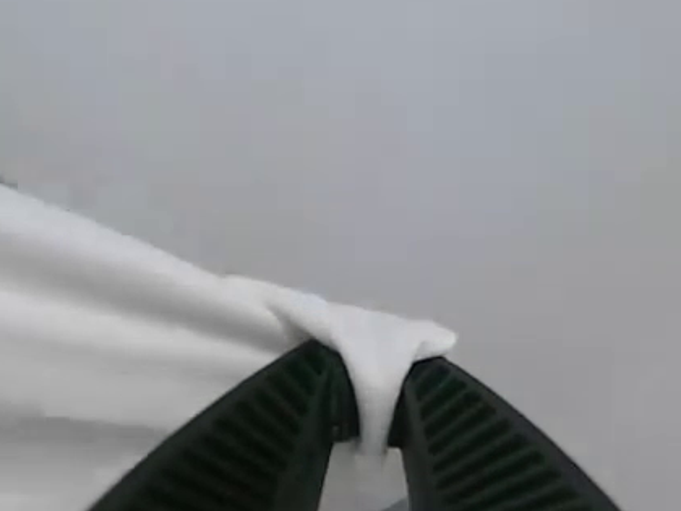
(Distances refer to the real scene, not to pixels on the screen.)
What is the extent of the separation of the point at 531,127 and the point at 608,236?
0.166 ft

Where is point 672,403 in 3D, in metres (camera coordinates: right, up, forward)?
(0.126, -0.056, 0.271)

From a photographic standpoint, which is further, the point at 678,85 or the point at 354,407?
the point at 678,85

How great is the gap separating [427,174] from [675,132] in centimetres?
9.4

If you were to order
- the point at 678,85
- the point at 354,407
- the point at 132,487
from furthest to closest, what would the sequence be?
the point at 678,85
the point at 354,407
the point at 132,487

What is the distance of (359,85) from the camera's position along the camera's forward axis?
11.47 inches

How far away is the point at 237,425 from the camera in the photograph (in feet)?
0.331

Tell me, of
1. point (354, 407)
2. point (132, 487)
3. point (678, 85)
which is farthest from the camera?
point (678, 85)

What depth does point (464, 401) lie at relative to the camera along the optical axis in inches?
4.19

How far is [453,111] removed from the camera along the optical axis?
27.9cm

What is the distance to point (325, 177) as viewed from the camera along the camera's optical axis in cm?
30.5

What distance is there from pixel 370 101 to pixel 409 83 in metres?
0.018

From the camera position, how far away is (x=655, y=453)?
277 millimetres

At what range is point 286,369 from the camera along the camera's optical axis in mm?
115

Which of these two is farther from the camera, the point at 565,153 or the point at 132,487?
the point at 565,153

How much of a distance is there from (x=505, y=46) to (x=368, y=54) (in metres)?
0.055

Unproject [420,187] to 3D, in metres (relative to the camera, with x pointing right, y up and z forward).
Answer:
(0.032, 0.027, 0.290)

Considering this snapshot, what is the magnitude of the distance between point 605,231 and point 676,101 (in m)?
0.054

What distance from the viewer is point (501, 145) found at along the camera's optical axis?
10.80 inches

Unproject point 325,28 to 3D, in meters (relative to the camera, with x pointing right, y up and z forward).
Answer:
(-0.006, 0.091, 0.292)

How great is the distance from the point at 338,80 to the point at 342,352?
19.1 centimetres

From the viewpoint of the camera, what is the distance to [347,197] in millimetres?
303
